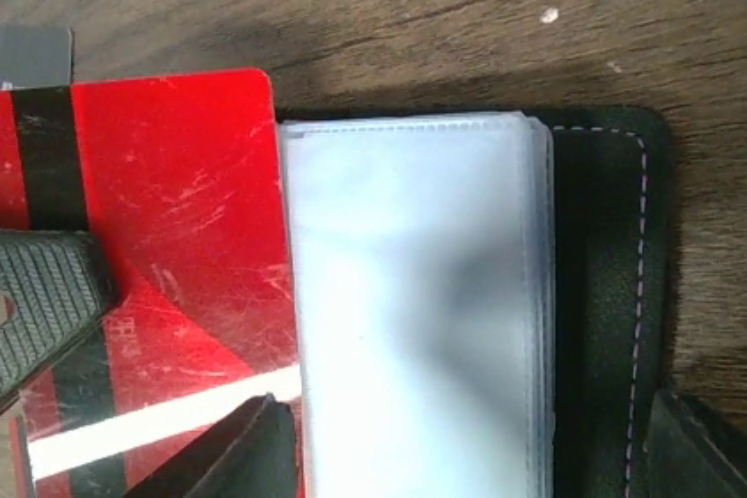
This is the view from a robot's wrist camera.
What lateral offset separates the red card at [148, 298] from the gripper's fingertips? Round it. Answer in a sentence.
Seen from the wrist camera, the red card at [148, 298] is offset from the fingertips by 6 centimeters to the left.
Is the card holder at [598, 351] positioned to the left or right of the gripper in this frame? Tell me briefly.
The card holder at [598, 351] lies to the gripper's right.
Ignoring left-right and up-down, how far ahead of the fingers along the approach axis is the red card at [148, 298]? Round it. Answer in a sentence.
The axial distance from the jaws to the red card at [148, 298] is 3 centimeters.
